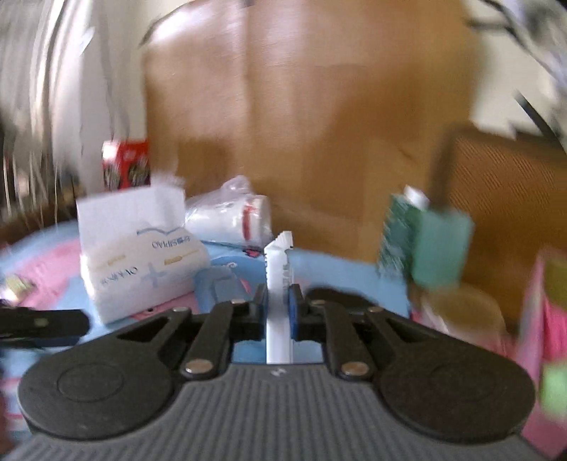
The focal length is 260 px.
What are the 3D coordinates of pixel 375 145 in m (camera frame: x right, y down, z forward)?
(0.154, -0.126, 0.377)

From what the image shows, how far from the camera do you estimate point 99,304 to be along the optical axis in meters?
0.217

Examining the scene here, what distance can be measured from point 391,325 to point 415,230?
0.944 feet

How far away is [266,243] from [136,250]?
205 millimetres

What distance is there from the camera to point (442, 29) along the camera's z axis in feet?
0.799

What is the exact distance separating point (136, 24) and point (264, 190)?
676mm

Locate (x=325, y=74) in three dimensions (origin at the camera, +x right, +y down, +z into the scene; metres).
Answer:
(0.079, -0.246, 0.370)

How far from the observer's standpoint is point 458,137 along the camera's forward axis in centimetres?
29.9

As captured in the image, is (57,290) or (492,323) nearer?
(492,323)

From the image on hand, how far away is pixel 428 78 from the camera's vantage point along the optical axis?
292 millimetres

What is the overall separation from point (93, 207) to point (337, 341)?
0.252 m

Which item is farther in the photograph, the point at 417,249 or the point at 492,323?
the point at 417,249

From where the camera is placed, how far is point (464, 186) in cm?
30.9

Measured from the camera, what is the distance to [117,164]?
46.1 cm

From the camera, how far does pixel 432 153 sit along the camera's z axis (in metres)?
0.335

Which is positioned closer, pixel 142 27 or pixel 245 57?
pixel 245 57

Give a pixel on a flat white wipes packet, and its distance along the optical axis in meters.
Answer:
[279, 284], 0.124 meters

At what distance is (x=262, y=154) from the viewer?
1.588ft
